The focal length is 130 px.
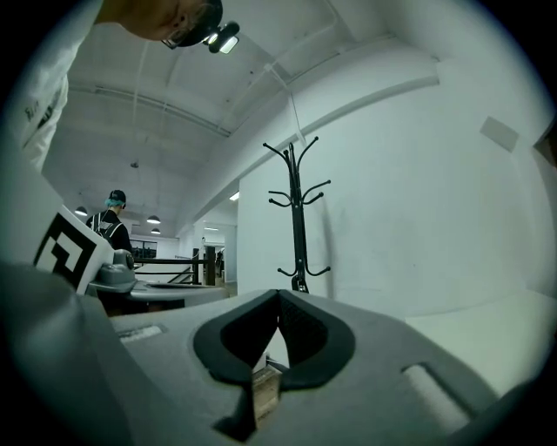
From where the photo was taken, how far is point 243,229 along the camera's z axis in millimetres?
1541

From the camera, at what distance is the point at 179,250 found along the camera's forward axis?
597.6 cm

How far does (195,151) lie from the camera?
9.532ft

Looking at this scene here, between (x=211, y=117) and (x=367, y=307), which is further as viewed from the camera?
(x=211, y=117)

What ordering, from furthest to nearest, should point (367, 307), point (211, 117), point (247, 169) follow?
point (211, 117), point (247, 169), point (367, 307)

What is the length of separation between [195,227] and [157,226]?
335.3cm

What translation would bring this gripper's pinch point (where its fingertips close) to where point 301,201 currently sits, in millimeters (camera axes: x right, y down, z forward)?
(121, -158, 535)

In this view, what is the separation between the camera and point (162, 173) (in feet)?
11.577

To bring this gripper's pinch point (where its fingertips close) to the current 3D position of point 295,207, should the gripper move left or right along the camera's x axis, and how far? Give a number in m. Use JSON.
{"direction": "right", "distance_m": 0.089}

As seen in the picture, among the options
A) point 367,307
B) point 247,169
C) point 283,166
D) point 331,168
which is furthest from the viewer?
point 247,169

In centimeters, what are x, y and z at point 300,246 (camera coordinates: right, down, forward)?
(10.3, 10.9, 60.2)

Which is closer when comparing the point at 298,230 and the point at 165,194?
the point at 298,230

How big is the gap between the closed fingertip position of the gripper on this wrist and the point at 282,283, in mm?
1015

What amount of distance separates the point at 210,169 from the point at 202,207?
3.212ft

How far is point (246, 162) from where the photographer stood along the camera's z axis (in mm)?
1651

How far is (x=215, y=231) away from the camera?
5097mm

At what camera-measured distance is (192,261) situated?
2.179 meters

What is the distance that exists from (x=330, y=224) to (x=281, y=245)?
1.464 ft

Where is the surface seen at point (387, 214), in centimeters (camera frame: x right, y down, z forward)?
(59.8, -4.4, 59.8)

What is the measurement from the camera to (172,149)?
2.653 m

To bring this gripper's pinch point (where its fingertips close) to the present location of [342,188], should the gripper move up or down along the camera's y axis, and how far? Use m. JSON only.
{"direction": "up", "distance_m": 0.280}

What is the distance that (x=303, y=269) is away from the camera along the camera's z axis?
22.48 inches

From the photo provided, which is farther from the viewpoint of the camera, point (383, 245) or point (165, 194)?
point (165, 194)

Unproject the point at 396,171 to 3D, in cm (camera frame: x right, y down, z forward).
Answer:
(67.7, -29.7, 57.5)

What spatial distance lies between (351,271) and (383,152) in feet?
2.482

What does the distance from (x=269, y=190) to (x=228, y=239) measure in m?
4.510

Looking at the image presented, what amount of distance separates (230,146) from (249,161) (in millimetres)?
1082
